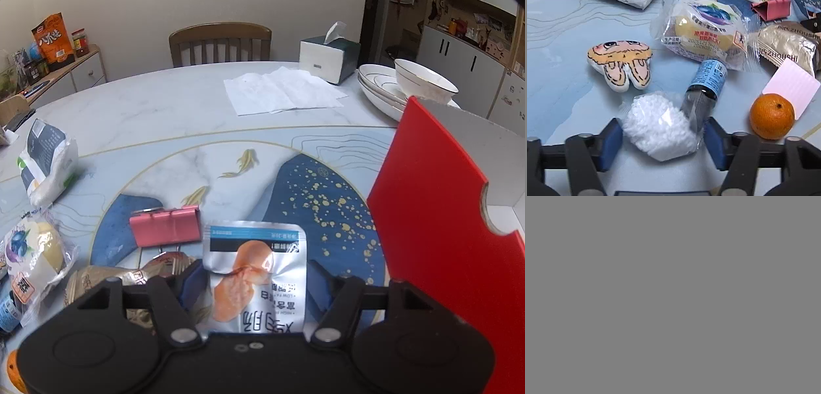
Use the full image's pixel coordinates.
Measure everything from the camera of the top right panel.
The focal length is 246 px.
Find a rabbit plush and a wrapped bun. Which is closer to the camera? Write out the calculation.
Rabbit plush: at (621, 64), depth ≈ 17.8 cm
Wrapped bun: at (706, 33), depth ≈ 20.3 cm
Comparison: 17.8 < 20.3
Closer: rabbit plush
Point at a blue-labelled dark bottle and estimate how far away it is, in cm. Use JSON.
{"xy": [706, 82], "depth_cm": 18.0}
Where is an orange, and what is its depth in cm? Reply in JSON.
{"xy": [772, 116], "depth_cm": 16.4}
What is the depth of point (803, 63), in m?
0.203
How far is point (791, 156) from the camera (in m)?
0.078
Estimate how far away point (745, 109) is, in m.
0.198
